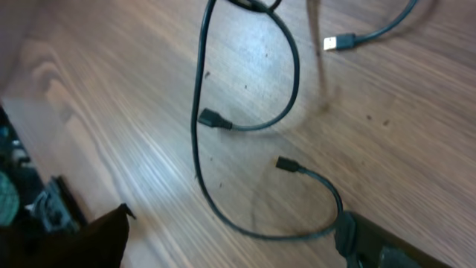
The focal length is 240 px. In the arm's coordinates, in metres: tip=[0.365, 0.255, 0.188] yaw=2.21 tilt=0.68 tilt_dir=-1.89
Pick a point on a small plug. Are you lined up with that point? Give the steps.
Small plug: at (210, 118)
Going straight down, the gripper lands at: (310, 183)
Error right in the picture ≈ -0.129 m
Error up in the picture ≈ 0.082 m
Picture right, in the arm's axes = (cos(yaw), sin(yaw)) = (cos(2.21), sin(2.21)) = (-0.597, 0.803)
Picture up, in the arm's axes = (-sin(yaw), cos(yaw)) = (-0.803, -0.597)
Move = error right × picture right + error up × picture up = -0.129 × (-0.597, 0.803) + 0.082 × (-0.803, -0.597) = (0.011, -0.153) m
Target = tip + move = (0.365, 0.255) + (0.011, -0.153) = (0.376, 0.102) m
Distance to move = √(0.011² + (-0.153)²) = 0.153 m
Lined up (within 0.02 m)? 0.153 ≥ 0.02, so no
